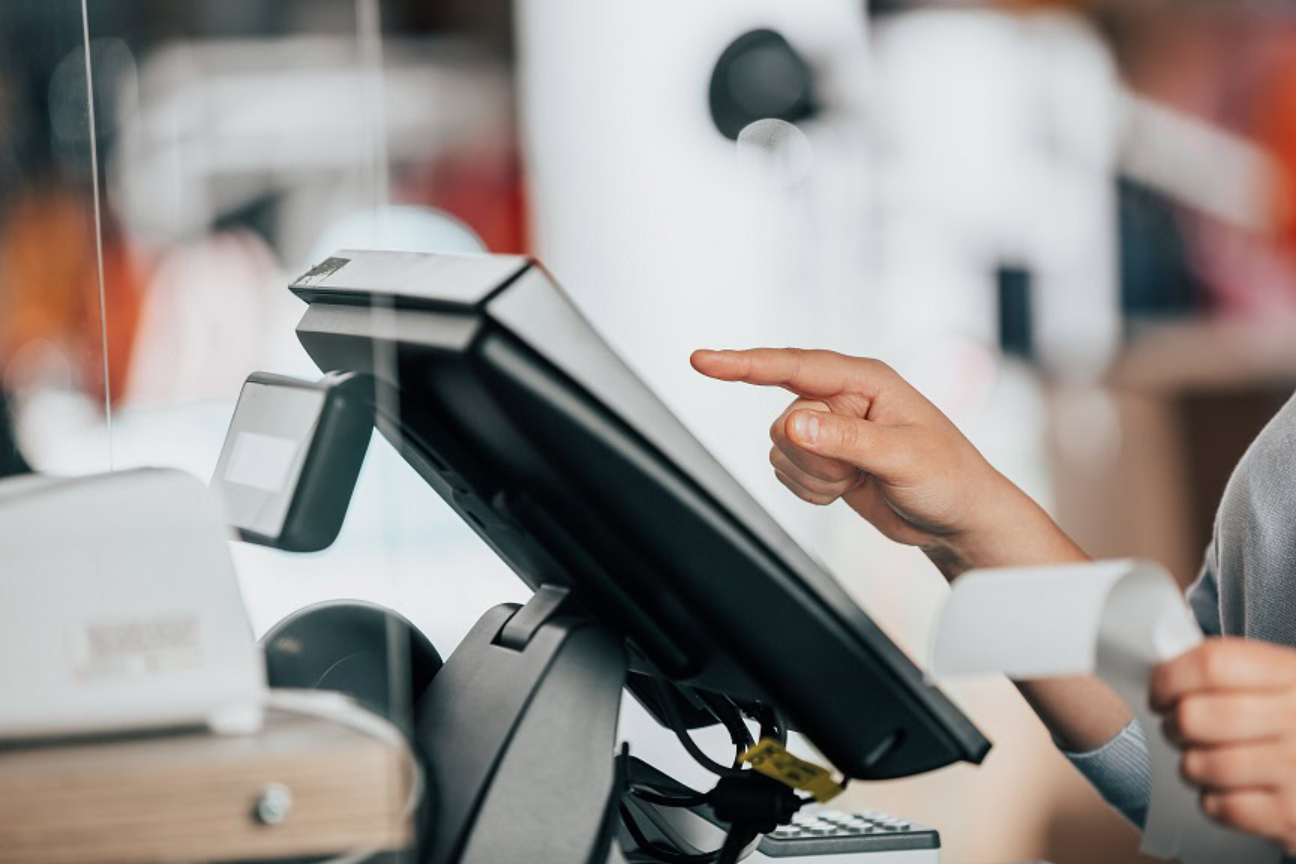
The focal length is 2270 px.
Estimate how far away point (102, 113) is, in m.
1.142
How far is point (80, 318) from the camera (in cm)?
114.5
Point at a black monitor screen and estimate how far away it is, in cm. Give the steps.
Pixel: (617, 503)
Edge pixels: (329, 263), (935, 767)
Span in pixels = √((935 - 329)² + (767 - 263)²) = 788 px
True span ≈ 34.9 cm
Distance from the camera = focal length × true span / span in pixels = 2270 × 34.9 / 788 = 100.5 cm
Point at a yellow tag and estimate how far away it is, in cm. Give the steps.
Pixel: (792, 770)
Edge pixels: (750, 749), (839, 794)
Span in pixels = √((839 - 750)² + (794 - 749)²) = 100 px
True span ≈ 4.8 cm
Distance from the camera = focal length × true span / span in pixels = 2270 × 4.8 / 100 = 109.0 cm
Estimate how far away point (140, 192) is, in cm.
109.7
